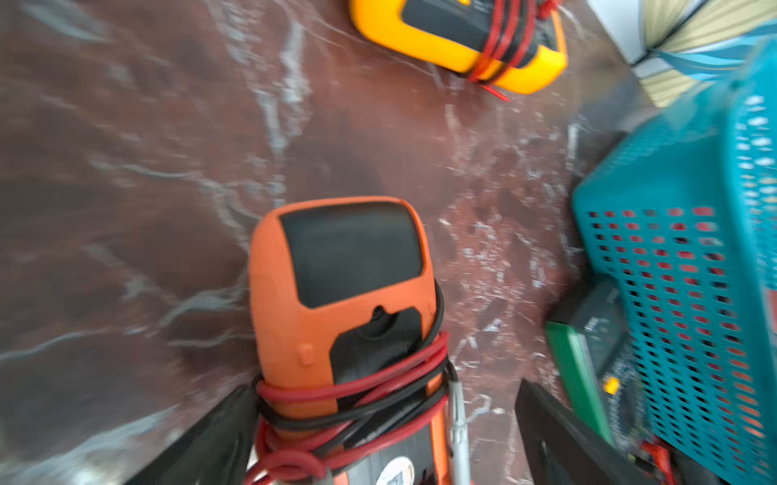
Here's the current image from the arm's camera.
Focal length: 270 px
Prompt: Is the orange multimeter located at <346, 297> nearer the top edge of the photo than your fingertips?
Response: Yes.

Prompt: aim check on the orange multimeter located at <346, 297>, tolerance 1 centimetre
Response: No.

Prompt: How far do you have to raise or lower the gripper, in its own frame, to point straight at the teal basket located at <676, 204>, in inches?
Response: up 1.0

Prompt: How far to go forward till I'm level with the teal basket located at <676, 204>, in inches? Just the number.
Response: 4.4

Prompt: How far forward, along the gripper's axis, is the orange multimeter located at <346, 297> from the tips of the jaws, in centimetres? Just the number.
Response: 1.5

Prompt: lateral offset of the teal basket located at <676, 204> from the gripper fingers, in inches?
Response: right 7.7

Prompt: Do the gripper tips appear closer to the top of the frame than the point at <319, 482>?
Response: Yes.

